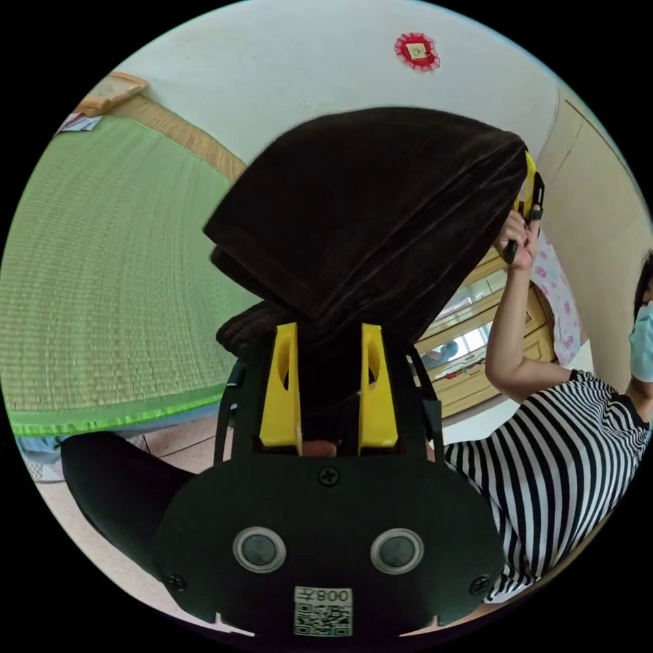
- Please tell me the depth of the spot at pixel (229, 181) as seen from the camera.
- 60.0 centimetres
